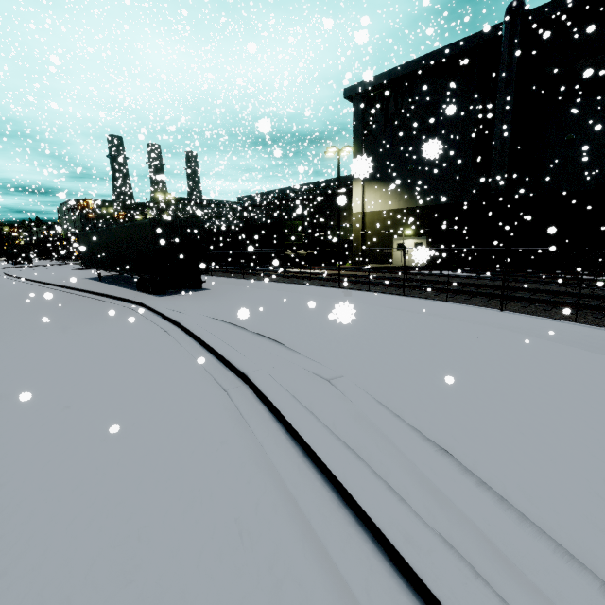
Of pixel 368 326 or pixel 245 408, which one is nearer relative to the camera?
pixel 245 408

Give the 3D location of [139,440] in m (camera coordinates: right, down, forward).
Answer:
(-2.28, 1.92, 4.23)

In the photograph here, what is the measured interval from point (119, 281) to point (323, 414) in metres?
22.6

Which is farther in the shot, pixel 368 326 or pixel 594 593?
pixel 368 326

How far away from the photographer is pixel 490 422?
3920 millimetres

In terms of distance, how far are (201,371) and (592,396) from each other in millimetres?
6689

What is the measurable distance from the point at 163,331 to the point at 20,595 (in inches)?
305

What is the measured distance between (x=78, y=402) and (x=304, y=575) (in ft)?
16.2

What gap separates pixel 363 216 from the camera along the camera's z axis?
28953 mm

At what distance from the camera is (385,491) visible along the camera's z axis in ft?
9.43

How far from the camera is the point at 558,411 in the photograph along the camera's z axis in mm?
4105

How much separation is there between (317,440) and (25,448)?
4.01 meters

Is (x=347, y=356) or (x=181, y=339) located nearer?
(x=347, y=356)

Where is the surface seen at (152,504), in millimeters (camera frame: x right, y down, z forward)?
(-1566, 2110, 3162)

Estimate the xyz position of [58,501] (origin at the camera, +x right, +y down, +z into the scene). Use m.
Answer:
(-2.62, 2.13, 3.24)

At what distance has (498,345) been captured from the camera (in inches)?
261

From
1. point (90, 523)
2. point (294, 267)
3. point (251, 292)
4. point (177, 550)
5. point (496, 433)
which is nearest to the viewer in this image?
point (177, 550)

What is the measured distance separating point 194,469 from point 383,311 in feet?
25.6

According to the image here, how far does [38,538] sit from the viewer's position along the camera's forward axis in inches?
111

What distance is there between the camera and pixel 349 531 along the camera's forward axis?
273 cm

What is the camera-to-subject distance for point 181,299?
45.3 ft

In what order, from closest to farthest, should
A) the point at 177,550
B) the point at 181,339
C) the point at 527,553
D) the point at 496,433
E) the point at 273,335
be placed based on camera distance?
the point at 527,553 < the point at 177,550 < the point at 496,433 < the point at 273,335 < the point at 181,339

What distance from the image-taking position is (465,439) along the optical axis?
361 centimetres
